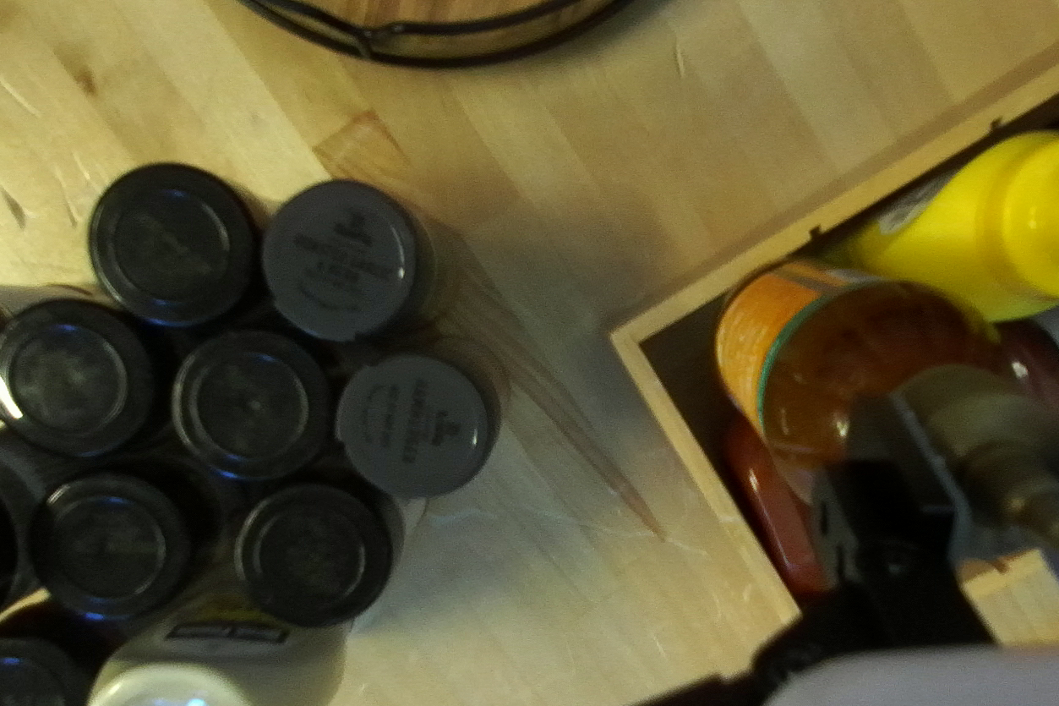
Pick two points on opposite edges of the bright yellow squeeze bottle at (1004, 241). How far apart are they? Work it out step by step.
Actual size ≈ 4.5 cm
Endpoints: (959, 169), (1047, 308)
Size in the image = sqrt((1047 - 959)^2 + (308 - 169)^2) = 165 px
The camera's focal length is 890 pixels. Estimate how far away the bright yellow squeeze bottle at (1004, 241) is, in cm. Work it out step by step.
Distance from the camera = focal length * actual size / size in the image = 890 * 4.5 / 165 = 24.3 cm
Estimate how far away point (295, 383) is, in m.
0.246
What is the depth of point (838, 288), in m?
0.204
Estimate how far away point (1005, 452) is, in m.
0.148
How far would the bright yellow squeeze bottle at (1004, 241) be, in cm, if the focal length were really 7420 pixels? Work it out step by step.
Distance from the camera = focal length * actual size / size in the image = 7420 * 4.5 / 165 = 202.4 cm
